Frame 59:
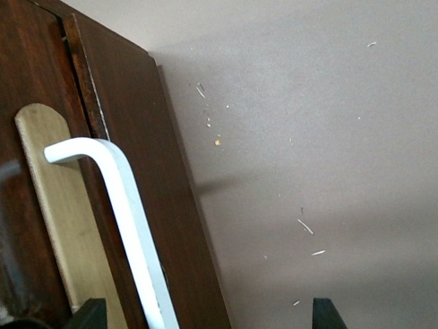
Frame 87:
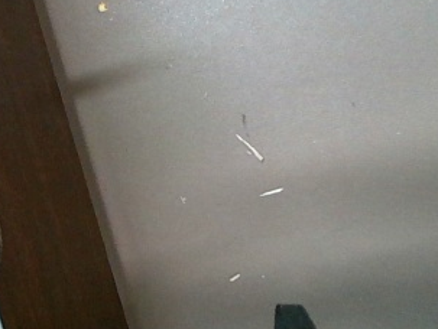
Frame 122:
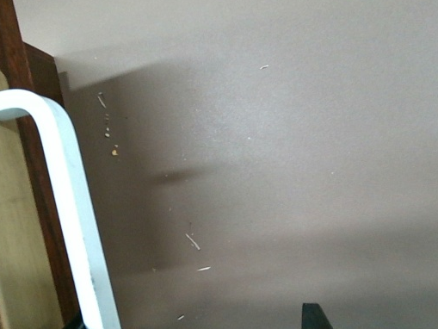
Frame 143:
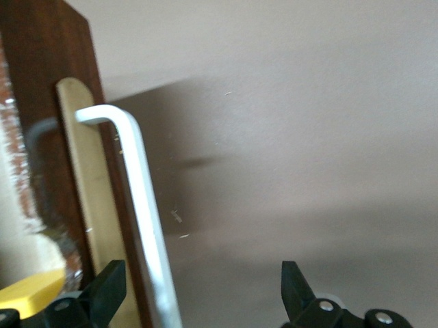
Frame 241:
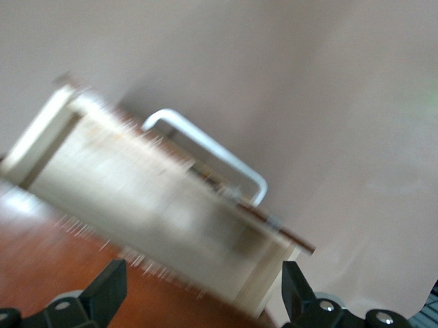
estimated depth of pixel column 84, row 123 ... 28.7cm
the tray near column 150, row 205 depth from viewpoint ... 30.9cm
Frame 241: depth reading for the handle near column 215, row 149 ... 46.9cm
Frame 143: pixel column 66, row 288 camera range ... 13.3cm
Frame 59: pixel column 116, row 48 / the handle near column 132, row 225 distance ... 14.2cm
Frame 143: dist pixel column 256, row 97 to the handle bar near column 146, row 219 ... 18.7cm
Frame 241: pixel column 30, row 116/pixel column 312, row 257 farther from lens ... pixel column 312, row 257
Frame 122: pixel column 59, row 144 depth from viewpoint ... 12.7cm
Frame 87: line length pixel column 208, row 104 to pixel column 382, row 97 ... 7.8cm
